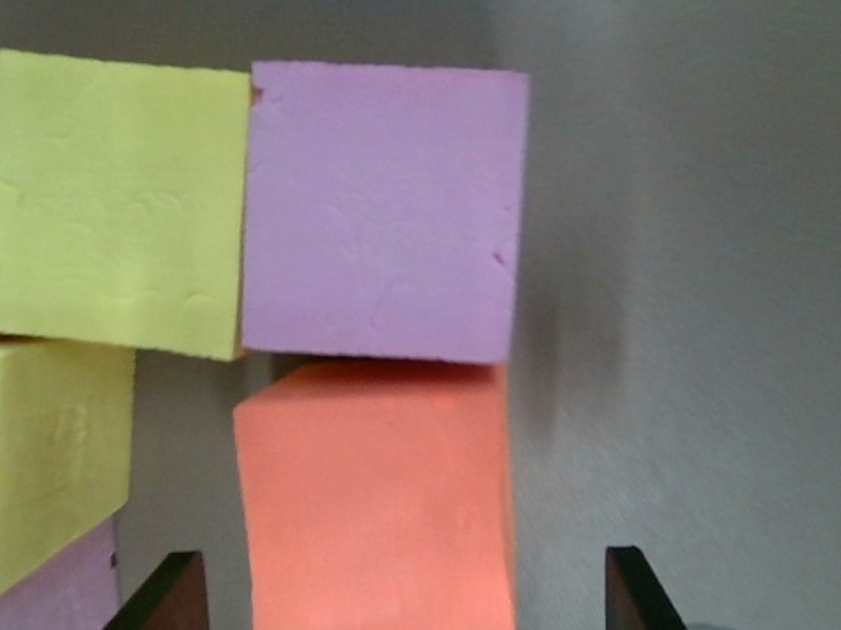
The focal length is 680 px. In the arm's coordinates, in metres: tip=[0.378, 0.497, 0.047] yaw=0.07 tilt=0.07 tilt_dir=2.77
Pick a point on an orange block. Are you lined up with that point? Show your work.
Orange block: at (374, 464)
Spot straight below the gripper: (407, 557)
Gap right in the picture ≈ -0.004 m
Gap up in the picture ≈ 0.027 m
Picture right, in the arm's axes = (cos(yaw), sin(yaw)) = (cos(0.07), sin(0.07)) = (0.998, 0.070)
Picture up, in the arm's axes = (-sin(yaw), cos(yaw)) = (-0.070, 0.998)
Move = gap right × picture right + gap up × picture up = -0.004 × (0.998, 0.070) + 0.027 × (-0.070, 0.998) = (-0.006, 0.027) m
New position = tip + move = (0.378, 0.497) + (-0.006, 0.027) = (0.372, 0.524) m
Distance to move = √((-0.006)² + 0.027²) = 0.028 m
Lined up (within 0.02 m)? 0.028 ≥ 0.02, so no
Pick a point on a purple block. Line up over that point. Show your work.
Purple block: at (383, 197)
Spot straight below the gripper: (407, 557)
Gap right in the picture ≈ -0.002 m
Gap up in the picture ≈ 0.085 m
Picture right, in the arm's axes = (cos(yaw), sin(yaw)) = (cos(0.07), sin(0.07)) = (0.998, 0.070)
Picture up, in the arm's axes = (-sin(yaw), cos(yaw)) = (-0.070, 0.998)
Move = gap right × picture right + gap up × picture up = -0.002 × (0.998, 0.070) + 0.085 × (-0.070, 0.998) = (-0.008, 0.085) m
New position = tip + move = (0.378, 0.497) + (-0.008, 0.085) = (0.370, 0.582) m
Distance to move = √((-0.008)² + 0.085²) = 0.085 m
Lined up to begin with (within 0.02 m)? 0.085 ≥ 0.02, so no
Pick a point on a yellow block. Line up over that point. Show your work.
Yellow block: at (9, 434)
Spot straight below the gripper: (407, 557)
Gap right in the picture ≈ -0.093 m
Gap up in the picture ≈ 0.032 m
Picture right, in the arm's axes = (cos(yaw), sin(yaw)) = (cos(0.07), sin(0.07)) = (0.998, 0.070)
Picture up, in the arm's axes = (-sin(yaw), cos(yaw)) = (-0.070, 0.998)
Move = gap right × picture right + gap up × picture up = -0.093 × (0.998, 0.070) + 0.032 × (-0.070, 0.998) = (-0.095, 0.025) m
New position = tip + move = (0.378, 0.497) + (-0.095, 0.025) = (0.283, 0.522) m
Distance to move = √((-0.095)² + 0.025²) = 0.098 m
Lined up to begin with (within 0.02 m)? 0.098 ≥ 0.02, so no
